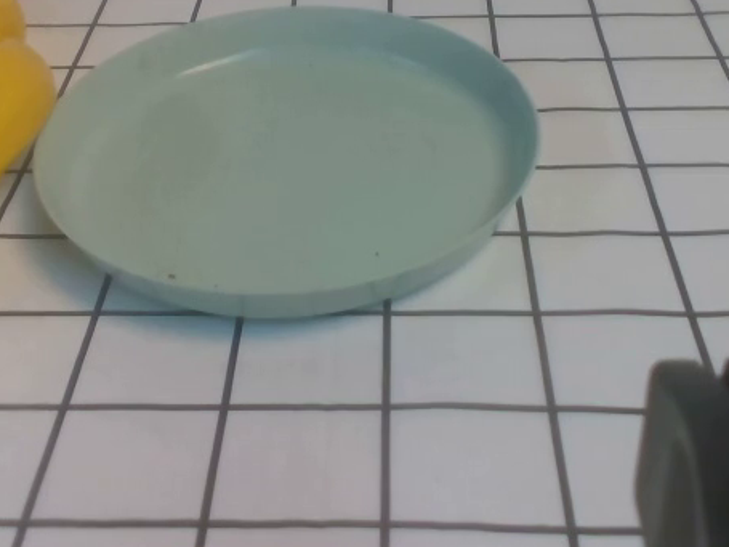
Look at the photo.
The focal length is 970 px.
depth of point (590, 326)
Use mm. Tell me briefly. Roughly 323 mm from the viewpoint.
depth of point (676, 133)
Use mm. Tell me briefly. Roughly 404 mm from the viewpoint.
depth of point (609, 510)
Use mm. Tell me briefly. Roughly 271 mm from the viewpoint.
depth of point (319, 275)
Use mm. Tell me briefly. Roughly 341 mm from the viewpoint.
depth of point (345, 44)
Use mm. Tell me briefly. Roughly 447 mm from the viewpoint.
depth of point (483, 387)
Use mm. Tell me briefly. Roughly 305 mm from the viewpoint.
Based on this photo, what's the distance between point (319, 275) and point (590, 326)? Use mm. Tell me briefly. About 94 mm.
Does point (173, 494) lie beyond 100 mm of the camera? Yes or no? Yes.
